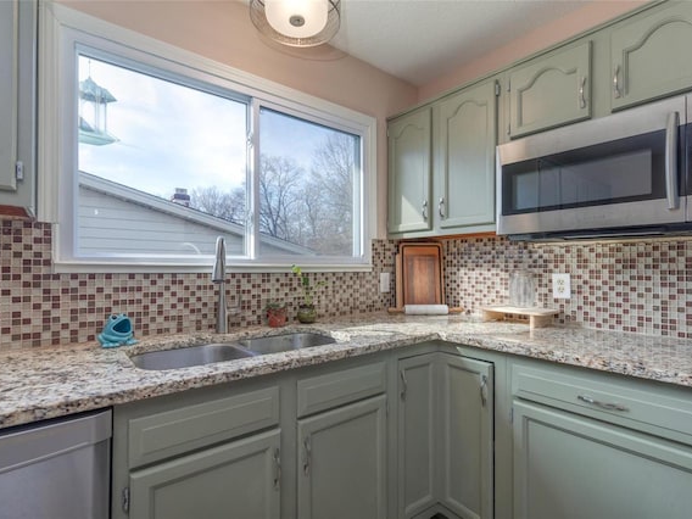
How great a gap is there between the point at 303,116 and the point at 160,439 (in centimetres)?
174

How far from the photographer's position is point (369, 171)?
8.06ft

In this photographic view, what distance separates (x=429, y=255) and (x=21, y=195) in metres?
2.08

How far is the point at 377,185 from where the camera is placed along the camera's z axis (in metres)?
2.49

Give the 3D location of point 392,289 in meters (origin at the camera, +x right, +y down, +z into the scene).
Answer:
(0.31, 0.20, 2.54)

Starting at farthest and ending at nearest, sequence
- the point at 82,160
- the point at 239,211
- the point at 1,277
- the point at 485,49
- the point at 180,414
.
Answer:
the point at 485,49, the point at 239,211, the point at 82,160, the point at 1,277, the point at 180,414

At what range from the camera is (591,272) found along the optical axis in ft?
6.15

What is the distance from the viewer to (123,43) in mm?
1531

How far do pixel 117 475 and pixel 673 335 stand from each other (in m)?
2.08

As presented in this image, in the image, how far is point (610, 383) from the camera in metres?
1.26

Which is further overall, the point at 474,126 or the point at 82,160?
the point at 474,126

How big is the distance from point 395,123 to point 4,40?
193 centimetres

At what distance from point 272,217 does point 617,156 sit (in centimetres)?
155

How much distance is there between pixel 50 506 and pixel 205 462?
350 mm

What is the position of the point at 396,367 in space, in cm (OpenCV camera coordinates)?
(21, 46, 162)

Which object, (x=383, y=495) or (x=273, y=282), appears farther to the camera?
(x=273, y=282)

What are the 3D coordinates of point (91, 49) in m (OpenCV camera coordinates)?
(-1.00, -0.83, 1.48)

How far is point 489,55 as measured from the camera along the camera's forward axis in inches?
91.4

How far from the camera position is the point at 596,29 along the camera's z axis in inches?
61.2

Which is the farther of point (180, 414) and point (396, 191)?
point (396, 191)

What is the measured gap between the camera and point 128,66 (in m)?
1.60

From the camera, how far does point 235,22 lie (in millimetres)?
1847

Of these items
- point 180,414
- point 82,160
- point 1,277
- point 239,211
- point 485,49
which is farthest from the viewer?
point 485,49
